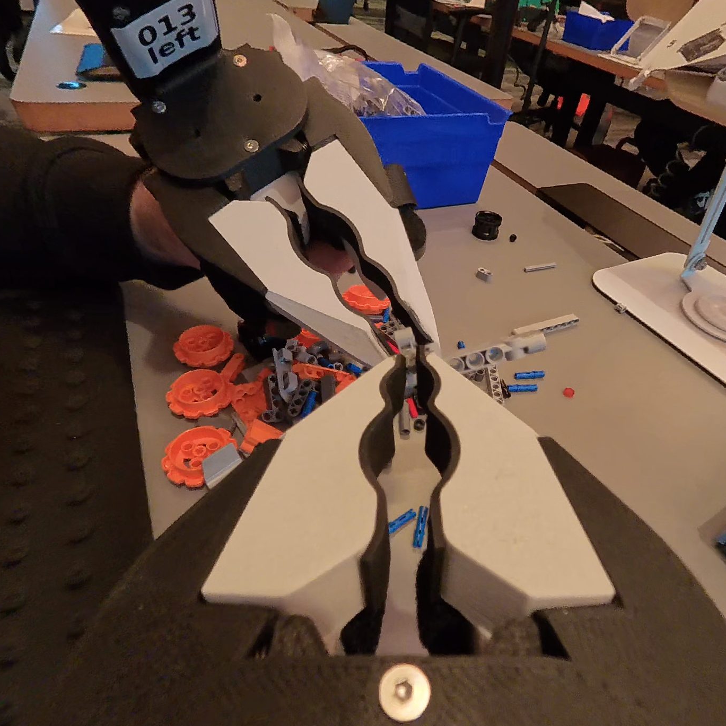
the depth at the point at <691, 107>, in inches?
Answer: approximately 13.4in
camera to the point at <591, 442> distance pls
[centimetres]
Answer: approximately 27.7cm
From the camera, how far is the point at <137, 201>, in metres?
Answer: approximately 0.280m
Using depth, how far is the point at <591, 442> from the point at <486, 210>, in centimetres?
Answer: approximately 35.5cm
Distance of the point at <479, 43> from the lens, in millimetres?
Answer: approximately 2496mm
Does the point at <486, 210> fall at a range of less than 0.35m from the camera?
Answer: no
